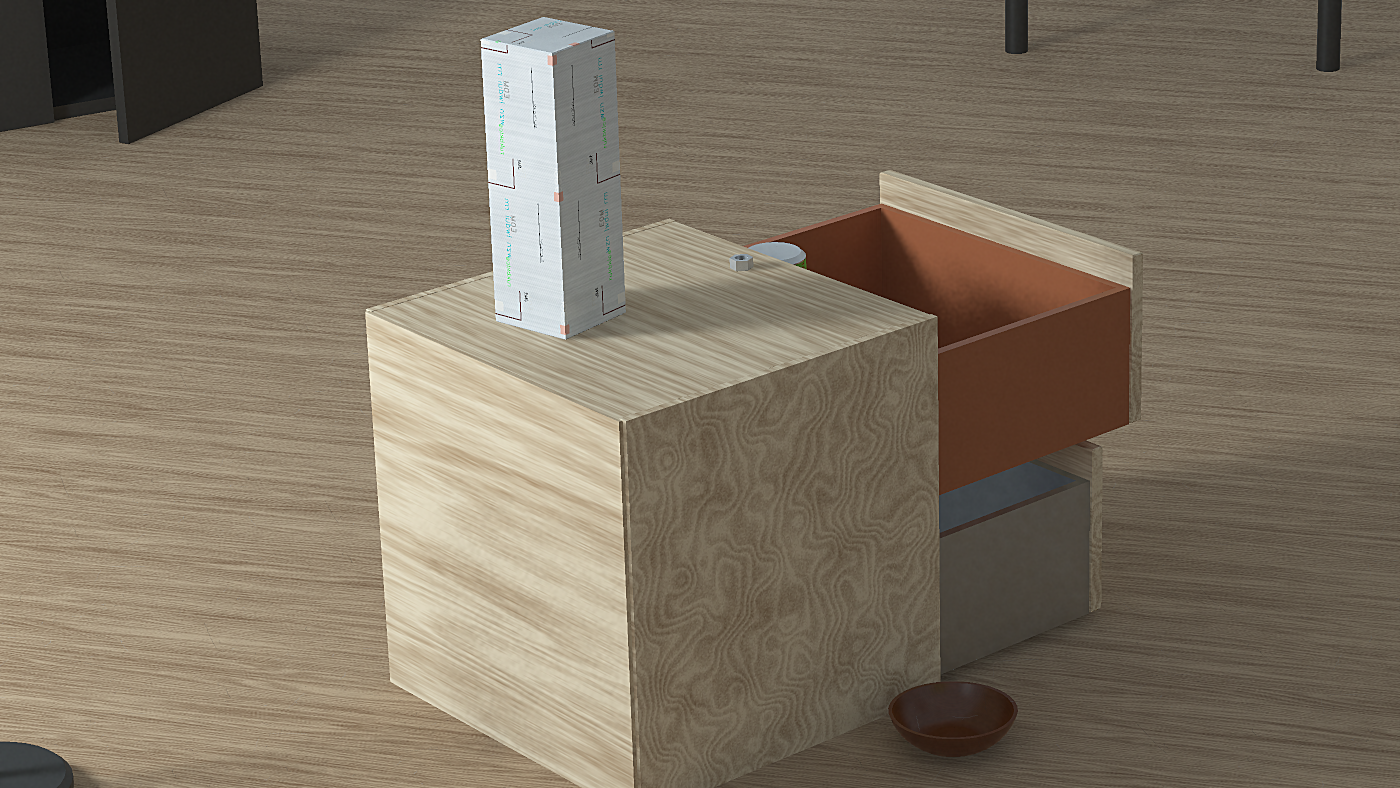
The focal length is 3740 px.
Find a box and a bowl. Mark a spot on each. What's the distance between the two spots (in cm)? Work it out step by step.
Box: at (554, 176), depth ≈ 276.3 cm
Bowl: at (953, 717), depth ≈ 289.2 cm
Offset across the image ≈ 51.0 cm
Depth offset = 289.2 − 276.3 = 12.9 cm
Distance = √(offset across the image² + depth offset²) = √(51.0² + 12.9²) = 52.6 cm
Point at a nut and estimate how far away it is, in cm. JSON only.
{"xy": [741, 262], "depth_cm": 293.7}
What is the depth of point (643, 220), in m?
4.033
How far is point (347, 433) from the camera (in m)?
3.491
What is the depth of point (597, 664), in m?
2.757
